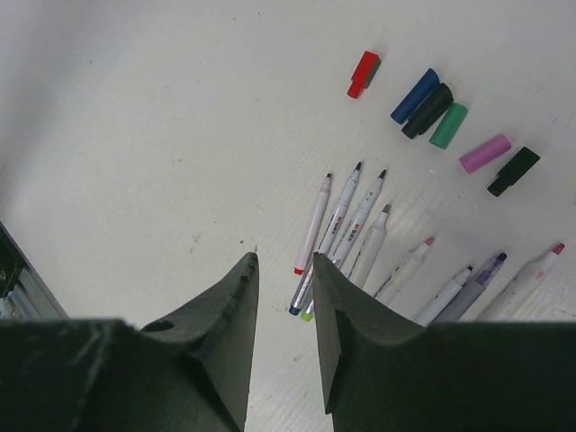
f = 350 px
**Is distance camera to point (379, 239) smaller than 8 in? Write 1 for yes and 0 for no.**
0

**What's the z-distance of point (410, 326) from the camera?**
2.9 in.

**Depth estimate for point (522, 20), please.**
9.0 in.

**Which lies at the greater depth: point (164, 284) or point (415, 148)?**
Point (164, 284).

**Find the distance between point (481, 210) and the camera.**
9.4 in.

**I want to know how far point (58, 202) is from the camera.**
17.5 in.

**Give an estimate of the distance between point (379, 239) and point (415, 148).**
2.8 in.

